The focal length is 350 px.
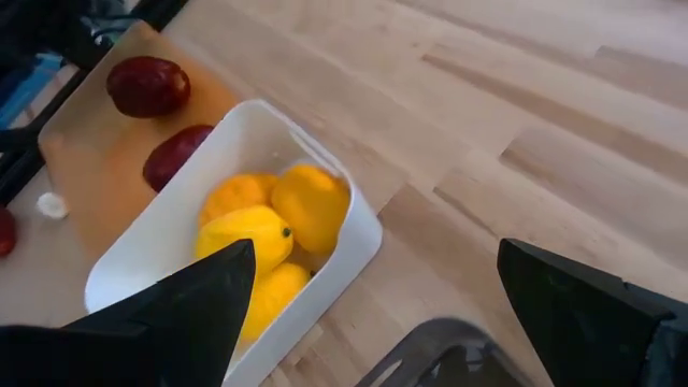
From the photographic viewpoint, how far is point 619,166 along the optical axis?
0.735ft

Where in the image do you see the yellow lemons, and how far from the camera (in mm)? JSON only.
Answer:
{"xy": [263, 233], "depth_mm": 219}

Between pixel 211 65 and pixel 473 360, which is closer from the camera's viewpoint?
pixel 473 360

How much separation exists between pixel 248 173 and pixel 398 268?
139mm

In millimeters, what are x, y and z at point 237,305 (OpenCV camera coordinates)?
(-30, 29, 92)

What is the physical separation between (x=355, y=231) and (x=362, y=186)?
0.085 m

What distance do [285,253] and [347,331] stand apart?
77 millimetres

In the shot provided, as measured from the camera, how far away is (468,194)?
25.6cm

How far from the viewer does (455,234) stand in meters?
0.249

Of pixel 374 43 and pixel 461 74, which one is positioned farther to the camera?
pixel 374 43

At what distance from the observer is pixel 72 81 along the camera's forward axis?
0.537m

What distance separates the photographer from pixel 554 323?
0.272 feet

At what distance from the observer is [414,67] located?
315 mm

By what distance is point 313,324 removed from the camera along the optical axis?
0.264 metres

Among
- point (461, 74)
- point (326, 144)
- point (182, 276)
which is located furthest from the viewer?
point (326, 144)

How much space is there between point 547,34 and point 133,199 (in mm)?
449

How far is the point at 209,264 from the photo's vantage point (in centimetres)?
8.4

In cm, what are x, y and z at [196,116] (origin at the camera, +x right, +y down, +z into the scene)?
(-18.6, -9.3, 41.4)
